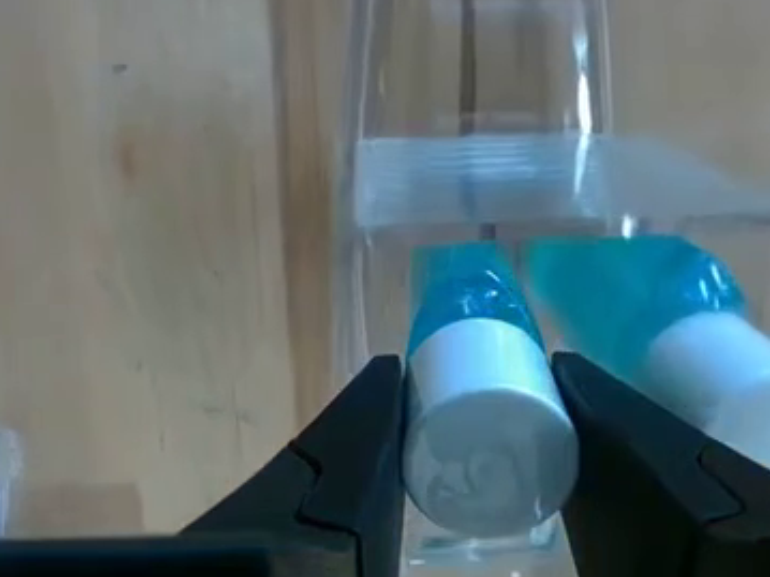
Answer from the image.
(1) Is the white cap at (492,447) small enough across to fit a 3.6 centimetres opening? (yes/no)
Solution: Yes.
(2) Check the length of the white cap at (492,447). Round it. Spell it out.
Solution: Three centimetres.
